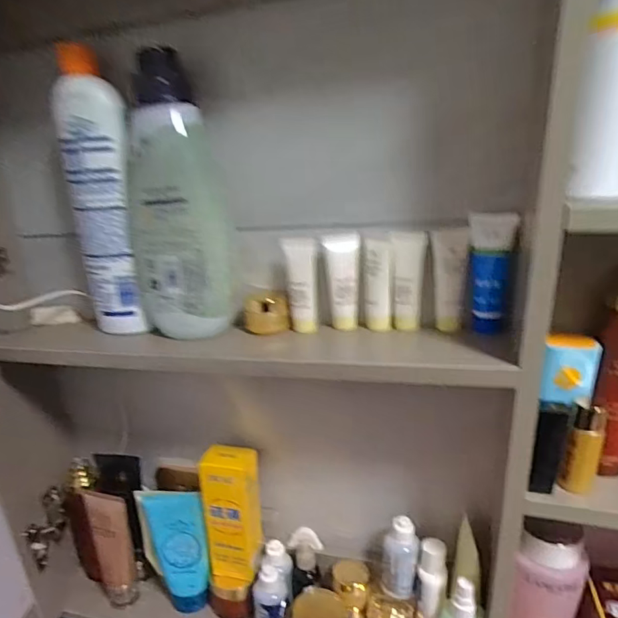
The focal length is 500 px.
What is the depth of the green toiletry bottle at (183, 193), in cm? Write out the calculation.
Endpoints: (153, 46), (199, 339)
Real span ~ 26.9 cm
Span in pixels = sqrt((199 - 153)**2 + (339 - 46)**2) = 297 px
Distance = focal length * real span / span in pixels = 500 * 26.9 / 297 = 45.3 cm
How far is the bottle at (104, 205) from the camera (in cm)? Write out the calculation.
Endpoints: (81, 43), (112, 334)
Real span ~ 27.9 cm
Span in pixels = sqrt((112 - 81)**2 + (334 - 43)**2) = 293 px
Distance = focal length * real span / span in pixels = 500 * 27.9 / 293 = 47.6 cm
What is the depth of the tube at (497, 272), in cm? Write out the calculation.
Endpoints: (494, 212), (495, 332)
Real span ~ 10.1 cm
Span in pixels = sqrt((495 - 494)**2 + (332 - 212)**2) = 120 px
Distance = focal length * real span / span in pixels = 500 * 10.1 / 120 = 42.1 cm
